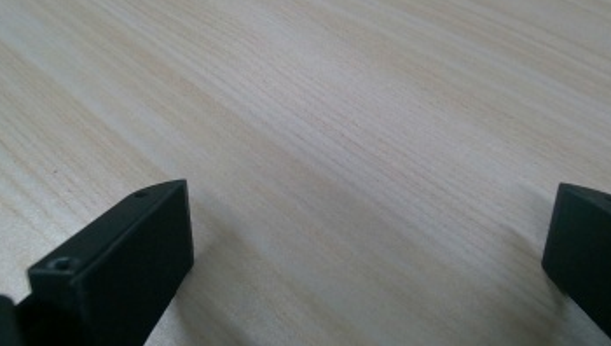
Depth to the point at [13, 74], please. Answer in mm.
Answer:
around 134 mm
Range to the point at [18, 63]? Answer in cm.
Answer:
around 13.6 cm
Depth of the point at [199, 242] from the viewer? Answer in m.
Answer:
around 0.105 m
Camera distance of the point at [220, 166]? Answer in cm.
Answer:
around 11.4 cm
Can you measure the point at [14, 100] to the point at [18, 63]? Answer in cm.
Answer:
around 1.6 cm
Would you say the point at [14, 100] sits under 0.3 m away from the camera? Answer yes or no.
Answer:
yes
